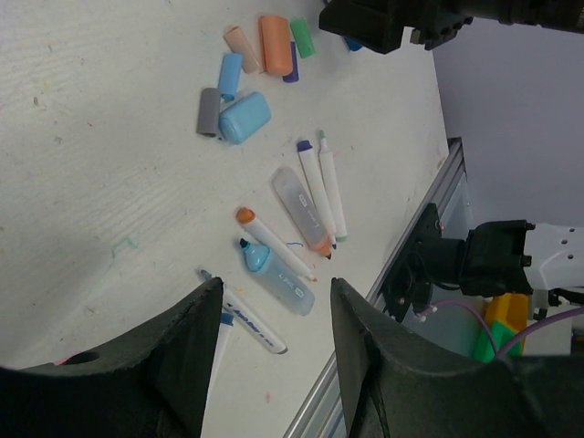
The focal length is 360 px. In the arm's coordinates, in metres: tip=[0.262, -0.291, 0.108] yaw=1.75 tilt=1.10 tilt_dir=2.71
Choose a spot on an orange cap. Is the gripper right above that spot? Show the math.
Orange cap: at (246, 214)
Where the gripper would land: (156, 259)
Offset right in the picture ≈ 0.067 m
Offset up in the picture ≈ 0.027 m
Picture right, in the arm's axes = (cos(yaw), sin(yaw)) = (cos(1.75), sin(1.75)) = (-0.178, 0.984)
Picture up, in the arm's axes = (-sin(yaw), cos(yaw)) = (-0.984, -0.178)
Move = offset right × picture right + offset up × picture up = 0.067 × (-0.178, 0.984) + 0.027 × (-0.984, -0.178) = (-0.038, 0.061) m
New position = tip + move = (0.262, -0.291) + (-0.038, 0.061) = (0.224, -0.230) m
Length of the move = √((-0.038)² + 0.061²) = 0.072 m
Lined up (within 0.02 m)? 0.072 ≥ 0.02, so no
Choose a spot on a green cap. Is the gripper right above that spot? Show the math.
Green cap: at (298, 26)
Where the gripper would land: (156, 259)
Offset right in the picture ≈ 0.121 m
Offset up in the picture ≈ 0.185 m
Picture right, in the arm's axes = (cos(yaw), sin(yaw)) = (cos(1.75), sin(1.75)) = (-0.178, 0.984)
Picture up, in the arm's axes = (-sin(yaw), cos(yaw)) = (-0.984, -0.178)
Move = offset right × picture right + offset up × picture up = 0.121 × (-0.178, 0.984) + 0.185 × (-0.984, -0.178) = (-0.204, 0.086) m
New position = tip + move = (0.262, -0.291) + (-0.204, 0.086) = (0.058, -0.205) m
Length of the move = √((-0.204)² + 0.086²) = 0.221 m
Lined up (within 0.02 m)? 0.221 ≥ 0.02, so no
